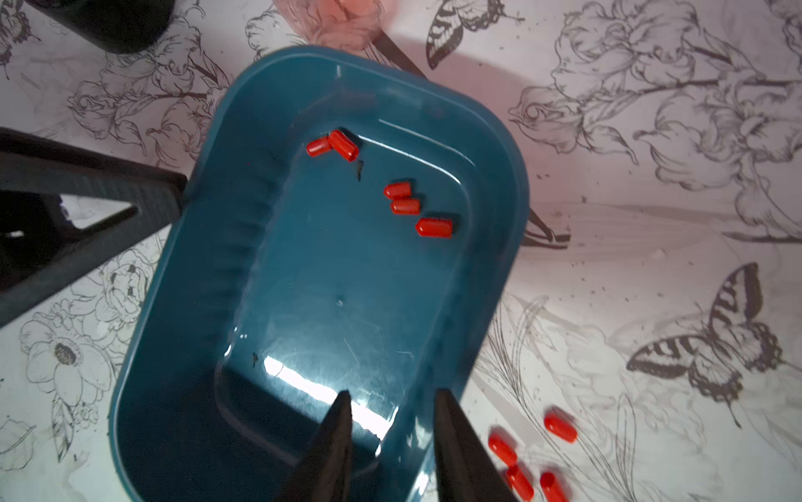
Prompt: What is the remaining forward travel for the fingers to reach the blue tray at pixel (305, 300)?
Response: 10.2 cm

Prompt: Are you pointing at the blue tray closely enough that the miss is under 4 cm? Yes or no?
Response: no

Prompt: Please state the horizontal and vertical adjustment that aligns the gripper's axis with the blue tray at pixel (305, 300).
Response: left 6.6 cm and down 3.6 cm

